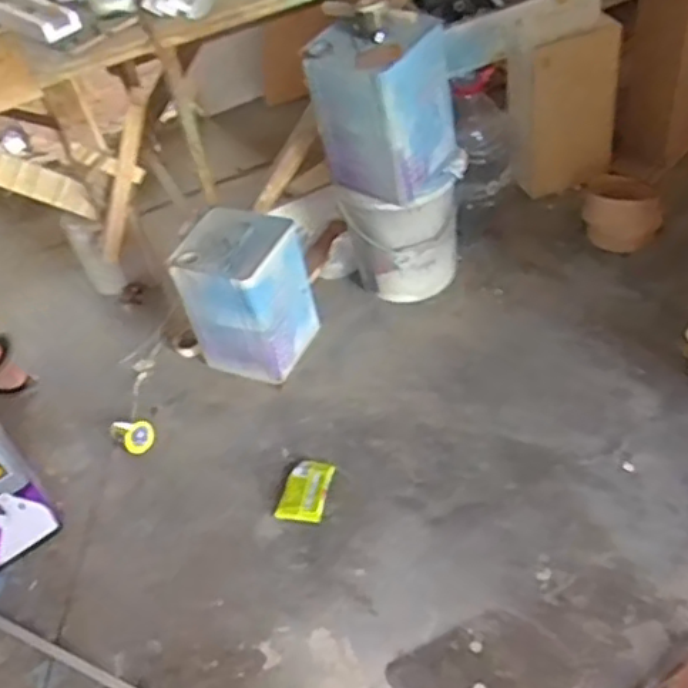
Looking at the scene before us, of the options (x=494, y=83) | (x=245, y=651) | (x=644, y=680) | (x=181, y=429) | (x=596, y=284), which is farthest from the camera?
(x=494, y=83)

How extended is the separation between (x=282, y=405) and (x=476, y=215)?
0.727 meters

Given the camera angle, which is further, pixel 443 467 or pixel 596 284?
pixel 596 284

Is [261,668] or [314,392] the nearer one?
[261,668]

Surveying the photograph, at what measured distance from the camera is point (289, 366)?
1952mm

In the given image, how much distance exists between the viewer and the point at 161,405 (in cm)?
189.6

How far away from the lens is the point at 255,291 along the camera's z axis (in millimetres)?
1790

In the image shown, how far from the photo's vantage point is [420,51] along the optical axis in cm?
161.4

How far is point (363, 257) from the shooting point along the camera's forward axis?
2.056 meters

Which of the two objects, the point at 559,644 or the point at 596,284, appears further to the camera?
the point at 596,284

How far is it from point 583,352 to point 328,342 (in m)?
0.625

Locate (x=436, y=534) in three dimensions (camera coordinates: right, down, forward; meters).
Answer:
(0.186, 0.383, 1.618)

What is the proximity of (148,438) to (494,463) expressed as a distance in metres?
0.778

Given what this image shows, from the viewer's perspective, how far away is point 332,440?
71.56 inches

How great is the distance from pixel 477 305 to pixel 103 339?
104.4cm

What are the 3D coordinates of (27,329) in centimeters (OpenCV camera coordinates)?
(-85.5, -3.9, 216.5)

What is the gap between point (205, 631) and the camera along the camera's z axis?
5.010 ft

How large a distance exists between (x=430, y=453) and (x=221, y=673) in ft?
1.973

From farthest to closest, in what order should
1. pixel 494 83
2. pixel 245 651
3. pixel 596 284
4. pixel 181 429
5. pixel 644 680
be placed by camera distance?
pixel 494 83 → pixel 596 284 → pixel 181 429 → pixel 245 651 → pixel 644 680

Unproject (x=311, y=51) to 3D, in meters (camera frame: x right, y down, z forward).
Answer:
(-0.068, -0.610, 1.642)

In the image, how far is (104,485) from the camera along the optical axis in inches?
69.38

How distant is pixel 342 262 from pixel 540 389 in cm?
64.8

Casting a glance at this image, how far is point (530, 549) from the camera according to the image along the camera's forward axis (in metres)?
1.562
